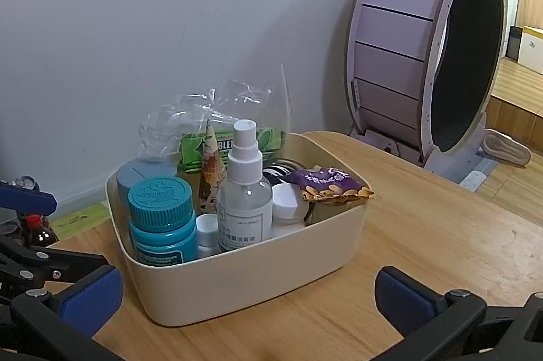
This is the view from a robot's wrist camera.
- Would the teal jar be on the left or right hand side of a person looking over the camera's shoulder? Format: JSON
- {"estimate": "left"}
- Shifting the teal jar which way, left or right in the camera view, would widen the horizontal gap between it and the small white bottle at column 244, row 194? Format: JSON
- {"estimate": "left"}
- Between the purple snack packet at column 329, row 185 and the small white bottle at column 244, row 194, which has the smaller pixel column number, counting from the image's left edge: the small white bottle at column 244, row 194 or the purple snack packet at column 329, row 185? Format: JSON
- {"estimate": "the small white bottle"}
